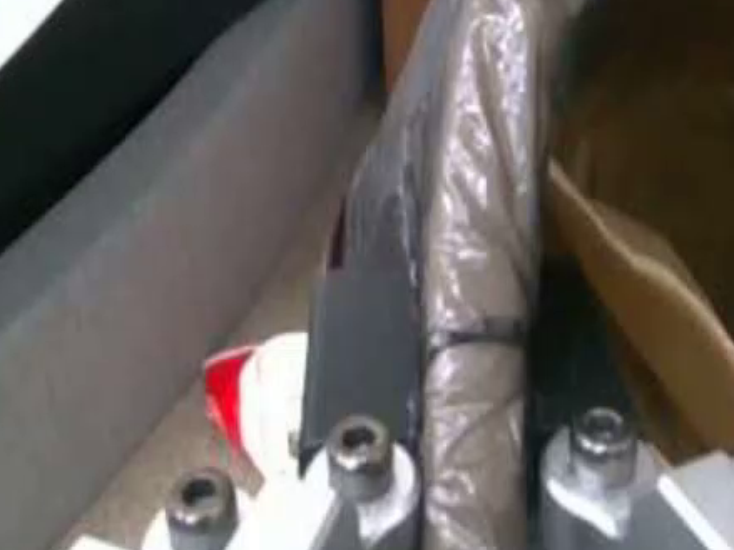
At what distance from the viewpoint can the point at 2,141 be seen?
1.771ft

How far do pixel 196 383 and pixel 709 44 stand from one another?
0.59m

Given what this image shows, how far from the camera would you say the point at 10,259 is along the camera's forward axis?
0.58 m

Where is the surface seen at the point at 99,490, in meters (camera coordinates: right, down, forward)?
(-0.223, 0.134, 0.690)

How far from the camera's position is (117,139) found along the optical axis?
62.3 cm

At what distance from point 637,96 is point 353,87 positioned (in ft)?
2.06

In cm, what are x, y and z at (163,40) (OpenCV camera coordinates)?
(-15.7, -13.5, 62.3)

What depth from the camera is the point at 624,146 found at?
221 mm

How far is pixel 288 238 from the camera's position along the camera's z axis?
81.3cm

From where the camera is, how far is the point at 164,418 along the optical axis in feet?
2.38

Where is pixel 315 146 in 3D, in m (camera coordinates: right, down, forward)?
(-0.051, -0.096, 0.802)

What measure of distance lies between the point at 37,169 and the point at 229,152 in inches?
6.86

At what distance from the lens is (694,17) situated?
206mm

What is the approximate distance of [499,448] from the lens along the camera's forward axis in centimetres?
10.4

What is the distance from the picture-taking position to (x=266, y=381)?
0.68 metres
